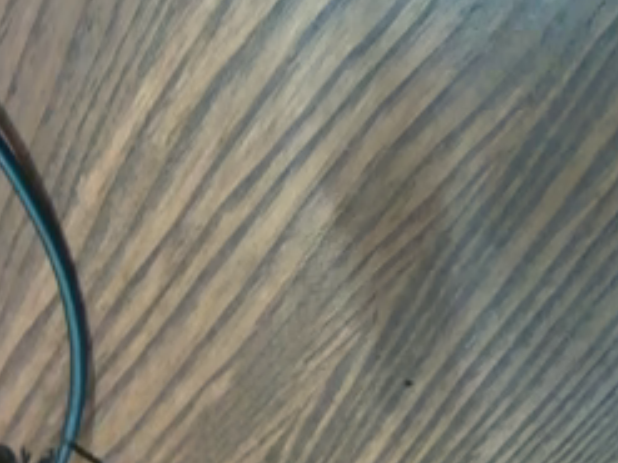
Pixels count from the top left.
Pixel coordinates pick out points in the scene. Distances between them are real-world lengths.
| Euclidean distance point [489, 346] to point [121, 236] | 8.9 centimeters |
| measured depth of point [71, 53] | 18.6 centimeters |
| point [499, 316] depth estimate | 16.6 centimeters |
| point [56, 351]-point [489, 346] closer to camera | point [489, 346] |
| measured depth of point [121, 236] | 19.9 centimeters |
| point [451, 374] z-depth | 17.6 centimeters |
